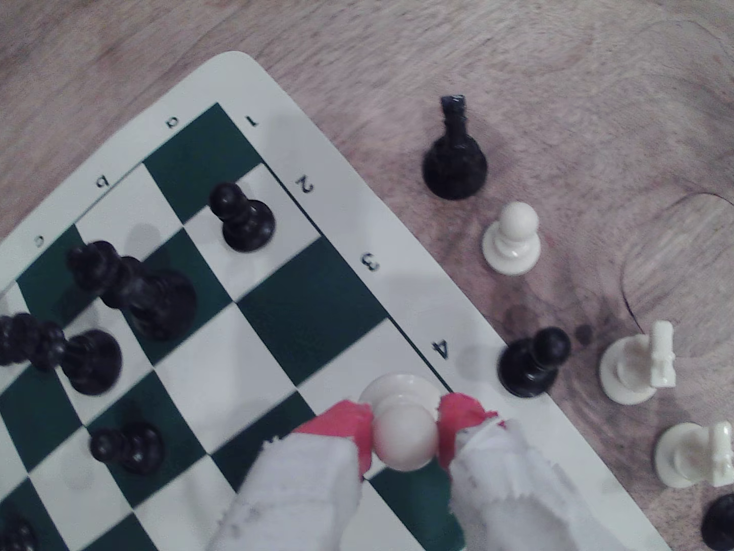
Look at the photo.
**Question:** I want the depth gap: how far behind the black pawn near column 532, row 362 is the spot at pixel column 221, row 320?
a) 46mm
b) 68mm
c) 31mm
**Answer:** c

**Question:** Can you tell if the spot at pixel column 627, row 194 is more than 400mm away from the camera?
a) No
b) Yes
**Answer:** a

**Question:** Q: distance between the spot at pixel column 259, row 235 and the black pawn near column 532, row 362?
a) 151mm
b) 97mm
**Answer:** b

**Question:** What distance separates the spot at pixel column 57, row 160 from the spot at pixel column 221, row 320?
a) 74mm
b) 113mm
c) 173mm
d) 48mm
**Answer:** b

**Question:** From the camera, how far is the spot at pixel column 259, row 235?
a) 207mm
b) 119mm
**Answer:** a

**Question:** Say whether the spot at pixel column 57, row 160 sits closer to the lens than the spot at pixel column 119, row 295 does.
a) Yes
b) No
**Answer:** b

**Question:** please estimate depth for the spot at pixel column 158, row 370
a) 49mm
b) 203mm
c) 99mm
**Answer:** b

